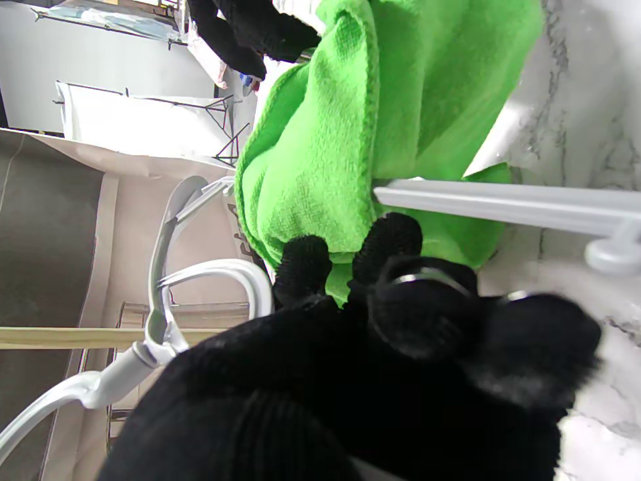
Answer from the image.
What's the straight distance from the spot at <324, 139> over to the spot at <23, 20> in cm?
457.5
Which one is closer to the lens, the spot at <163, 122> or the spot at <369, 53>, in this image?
spot at <369, 53>
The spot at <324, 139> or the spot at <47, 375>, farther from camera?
spot at <47, 375>
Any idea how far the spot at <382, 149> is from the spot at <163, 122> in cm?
366.7
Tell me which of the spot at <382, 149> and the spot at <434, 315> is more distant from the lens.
spot at <382, 149>
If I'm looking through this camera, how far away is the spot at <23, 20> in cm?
328.1
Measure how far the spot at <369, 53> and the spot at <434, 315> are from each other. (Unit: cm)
13.8
